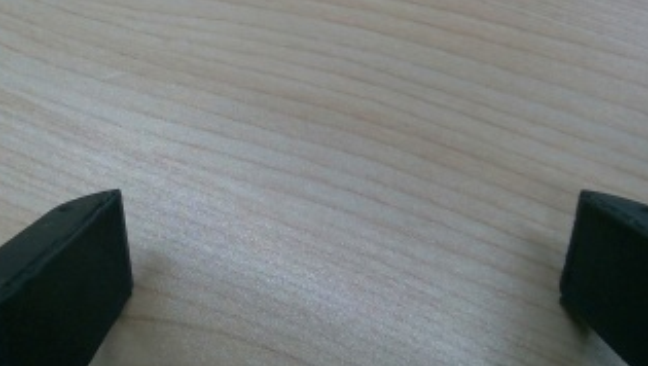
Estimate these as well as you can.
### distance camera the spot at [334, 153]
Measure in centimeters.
11.3 cm.

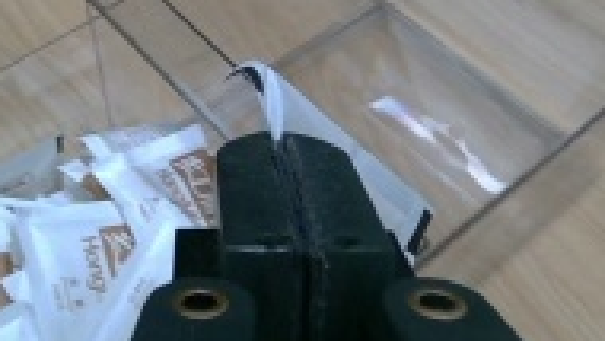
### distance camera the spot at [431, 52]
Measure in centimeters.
39.8 cm.

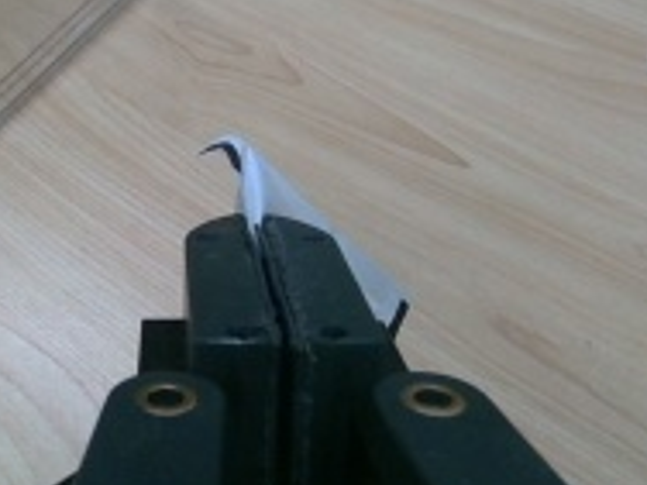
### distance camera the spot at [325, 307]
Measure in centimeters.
8.8 cm.

